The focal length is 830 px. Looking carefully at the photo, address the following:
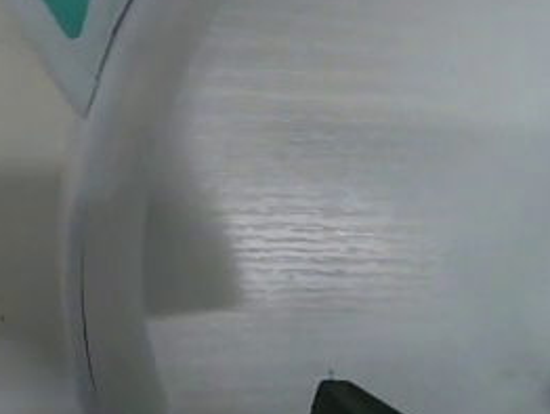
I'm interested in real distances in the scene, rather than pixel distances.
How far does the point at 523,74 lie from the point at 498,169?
0.019 m

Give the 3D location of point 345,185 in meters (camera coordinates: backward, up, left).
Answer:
(-0.169, 0.004, -0.013)

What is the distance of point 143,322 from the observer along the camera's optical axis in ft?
0.530

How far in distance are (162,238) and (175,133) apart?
0.021 m

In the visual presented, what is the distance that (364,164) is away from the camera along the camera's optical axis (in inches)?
6.66

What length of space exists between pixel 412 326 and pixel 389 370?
0.011m

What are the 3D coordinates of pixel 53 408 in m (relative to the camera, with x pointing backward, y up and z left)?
(-0.161, -0.041, 0.045)

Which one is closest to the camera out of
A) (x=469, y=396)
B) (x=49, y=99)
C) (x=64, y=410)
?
(x=49, y=99)

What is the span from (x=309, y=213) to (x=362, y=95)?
24mm

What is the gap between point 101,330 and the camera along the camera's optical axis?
0.500ft

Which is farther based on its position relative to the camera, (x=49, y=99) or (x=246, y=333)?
(x=246, y=333)

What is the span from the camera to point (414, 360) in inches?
7.53

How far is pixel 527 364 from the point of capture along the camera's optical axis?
20.4 centimetres

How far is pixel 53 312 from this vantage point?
15.4cm

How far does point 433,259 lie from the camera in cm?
18.3

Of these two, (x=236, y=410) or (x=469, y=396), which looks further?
(x=469, y=396)

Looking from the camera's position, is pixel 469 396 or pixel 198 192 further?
pixel 469 396

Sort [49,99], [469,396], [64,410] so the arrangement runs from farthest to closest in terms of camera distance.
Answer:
[469,396] > [64,410] > [49,99]

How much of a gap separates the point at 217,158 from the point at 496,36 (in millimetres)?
58

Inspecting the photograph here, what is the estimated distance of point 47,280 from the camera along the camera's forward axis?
15.2 cm

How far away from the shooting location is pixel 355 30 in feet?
0.520

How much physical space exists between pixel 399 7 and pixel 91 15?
6.6cm

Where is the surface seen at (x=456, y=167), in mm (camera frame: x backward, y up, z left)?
(-177, 8, -36)
